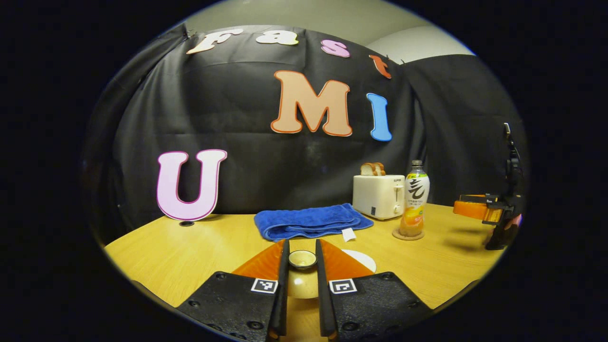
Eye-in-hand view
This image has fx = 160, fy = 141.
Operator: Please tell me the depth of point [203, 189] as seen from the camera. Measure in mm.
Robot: It's about 494 millimetres away.
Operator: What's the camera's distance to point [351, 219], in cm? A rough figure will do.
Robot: About 46 centimetres.
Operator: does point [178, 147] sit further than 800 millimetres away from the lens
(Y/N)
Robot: N
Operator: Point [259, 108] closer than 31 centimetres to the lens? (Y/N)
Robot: N
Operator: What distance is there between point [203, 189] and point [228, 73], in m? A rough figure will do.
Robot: 0.59 metres or so.
